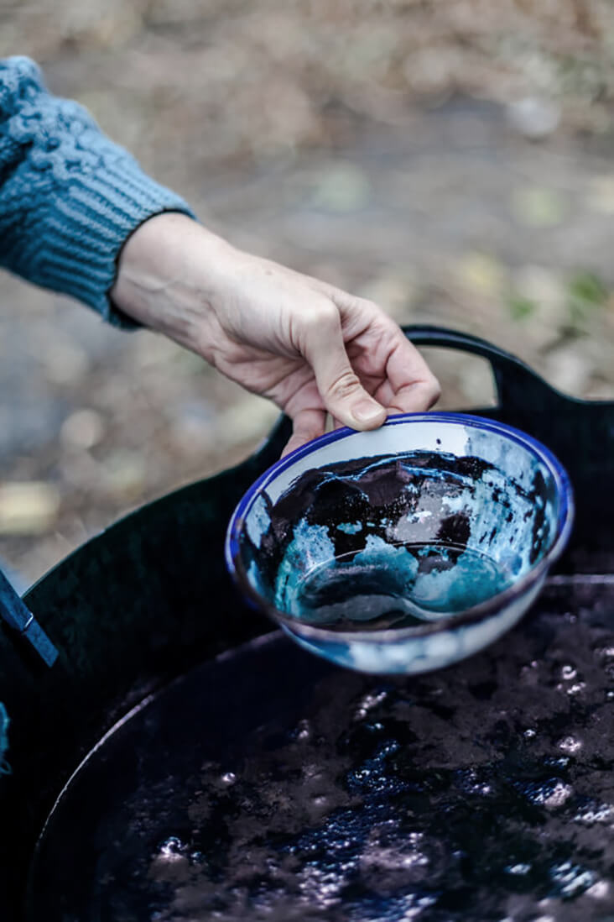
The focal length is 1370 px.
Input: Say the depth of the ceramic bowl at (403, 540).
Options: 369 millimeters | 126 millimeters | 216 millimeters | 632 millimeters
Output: 632 millimeters
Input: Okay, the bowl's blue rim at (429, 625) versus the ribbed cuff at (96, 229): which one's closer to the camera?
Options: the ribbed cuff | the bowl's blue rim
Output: the bowl's blue rim
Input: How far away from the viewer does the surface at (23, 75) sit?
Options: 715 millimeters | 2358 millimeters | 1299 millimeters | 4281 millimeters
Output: 715 millimeters
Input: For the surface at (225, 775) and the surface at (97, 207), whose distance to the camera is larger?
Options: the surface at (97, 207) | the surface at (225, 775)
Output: the surface at (97, 207)
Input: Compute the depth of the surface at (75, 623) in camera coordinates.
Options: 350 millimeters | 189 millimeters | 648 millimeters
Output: 648 millimeters
